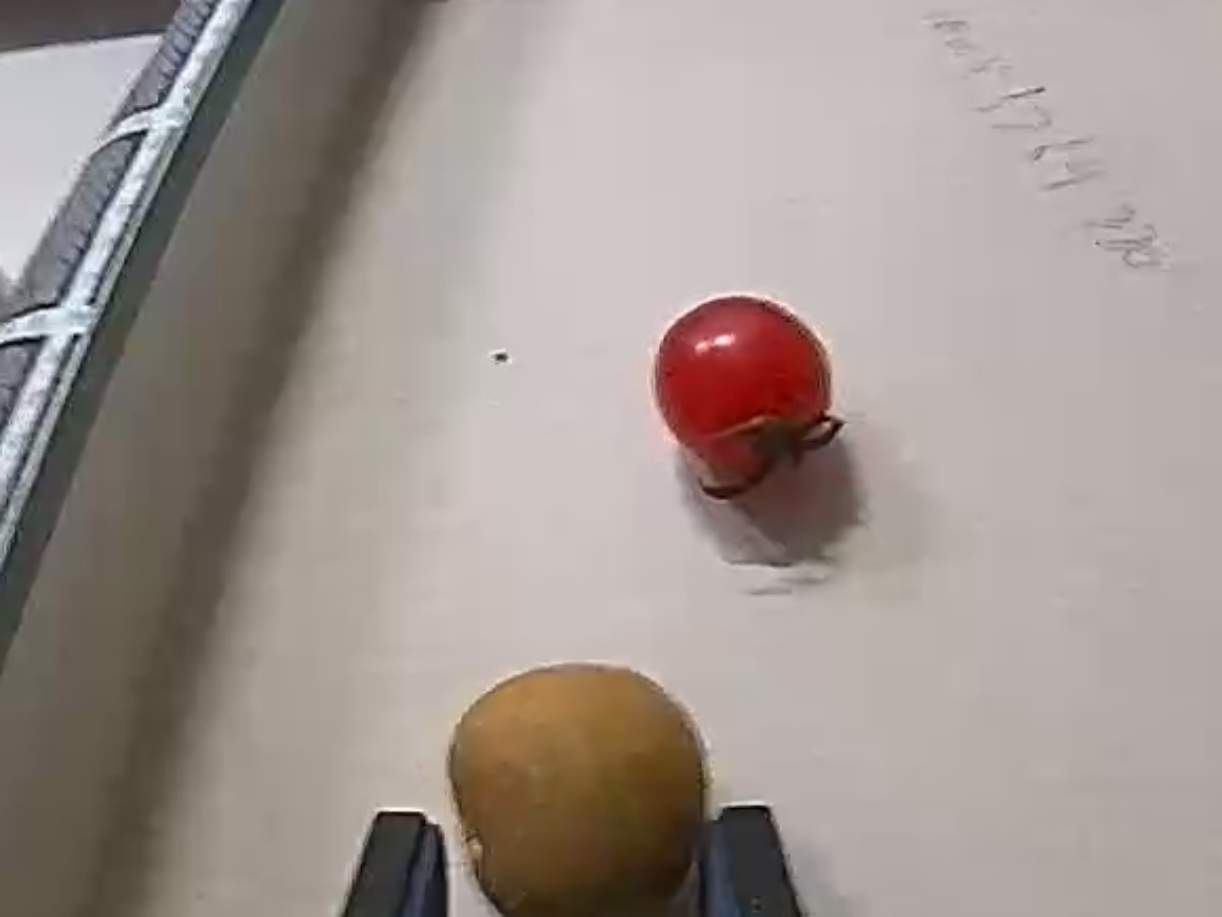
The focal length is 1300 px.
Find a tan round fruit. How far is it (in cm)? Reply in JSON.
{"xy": [567, 764], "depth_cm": 11.1}
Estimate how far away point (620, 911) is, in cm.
11.2
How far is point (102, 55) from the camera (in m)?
1.149
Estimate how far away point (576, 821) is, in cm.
10.9
